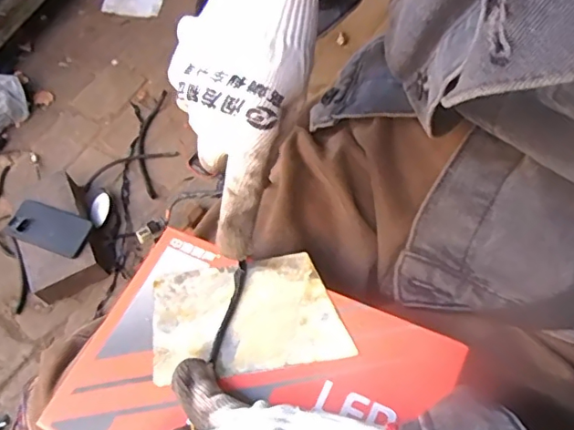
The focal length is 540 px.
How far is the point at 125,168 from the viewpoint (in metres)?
1.028

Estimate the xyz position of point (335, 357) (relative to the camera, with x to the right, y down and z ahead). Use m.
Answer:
(0.028, 0.083, 0.309)

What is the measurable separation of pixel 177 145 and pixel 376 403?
0.841 meters

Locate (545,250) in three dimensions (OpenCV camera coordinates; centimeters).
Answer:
(15.0, 2.1, 32.0)

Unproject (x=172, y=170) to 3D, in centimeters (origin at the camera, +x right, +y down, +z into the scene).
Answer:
(-22.0, -8.4, 103.1)

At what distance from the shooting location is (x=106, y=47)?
1.213 meters

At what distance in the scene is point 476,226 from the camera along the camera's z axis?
34.1cm

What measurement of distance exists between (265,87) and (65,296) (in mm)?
740

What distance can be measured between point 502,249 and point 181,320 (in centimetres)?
20.2

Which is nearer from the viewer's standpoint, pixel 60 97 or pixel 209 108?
pixel 209 108

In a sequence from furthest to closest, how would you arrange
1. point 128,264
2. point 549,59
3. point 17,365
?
point 128,264, point 17,365, point 549,59

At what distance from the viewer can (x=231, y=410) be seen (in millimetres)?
276

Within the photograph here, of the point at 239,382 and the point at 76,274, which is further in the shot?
the point at 76,274

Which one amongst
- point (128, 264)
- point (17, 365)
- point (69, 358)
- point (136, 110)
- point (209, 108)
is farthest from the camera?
point (136, 110)

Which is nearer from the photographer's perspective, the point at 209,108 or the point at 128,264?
the point at 209,108

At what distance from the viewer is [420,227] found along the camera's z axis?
35.8 centimetres

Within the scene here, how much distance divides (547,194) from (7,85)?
1.074 metres

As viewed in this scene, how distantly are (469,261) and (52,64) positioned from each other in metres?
1.111

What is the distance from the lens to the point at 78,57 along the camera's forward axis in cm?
119.7

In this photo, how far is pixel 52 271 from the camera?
0.862 m

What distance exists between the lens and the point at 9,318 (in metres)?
0.890

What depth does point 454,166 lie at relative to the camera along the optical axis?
14.31 inches

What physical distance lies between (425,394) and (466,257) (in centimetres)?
9.7
